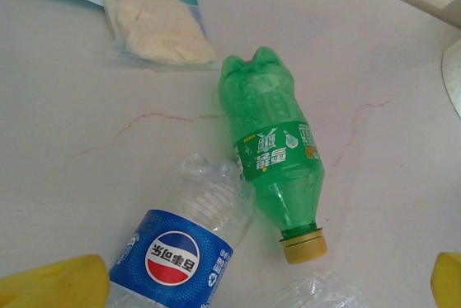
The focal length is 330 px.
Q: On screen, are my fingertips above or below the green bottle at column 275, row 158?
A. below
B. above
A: A. below
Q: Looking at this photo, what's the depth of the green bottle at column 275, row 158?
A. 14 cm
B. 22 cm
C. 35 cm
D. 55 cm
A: B. 22 cm
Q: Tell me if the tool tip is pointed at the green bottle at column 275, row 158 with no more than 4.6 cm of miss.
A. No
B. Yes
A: B. Yes
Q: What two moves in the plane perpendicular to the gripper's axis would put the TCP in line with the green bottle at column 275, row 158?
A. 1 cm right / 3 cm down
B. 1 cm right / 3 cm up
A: A. 1 cm right / 3 cm down
